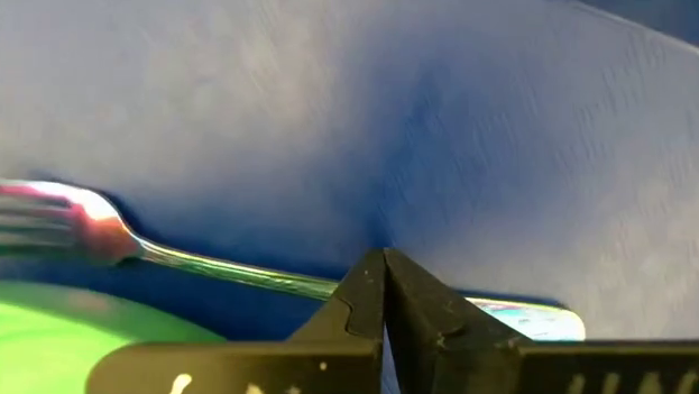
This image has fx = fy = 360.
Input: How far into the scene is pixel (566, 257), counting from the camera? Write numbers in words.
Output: twelve centimetres
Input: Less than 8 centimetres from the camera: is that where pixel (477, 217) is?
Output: no
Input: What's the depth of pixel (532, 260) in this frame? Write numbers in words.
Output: twelve centimetres
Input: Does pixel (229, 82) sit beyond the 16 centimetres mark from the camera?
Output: no
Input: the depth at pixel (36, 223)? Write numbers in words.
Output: twelve centimetres
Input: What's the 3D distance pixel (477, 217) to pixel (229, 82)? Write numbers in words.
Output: eight centimetres
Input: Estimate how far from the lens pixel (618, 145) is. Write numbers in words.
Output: ten centimetres
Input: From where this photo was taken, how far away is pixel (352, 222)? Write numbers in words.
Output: eleven centimetres
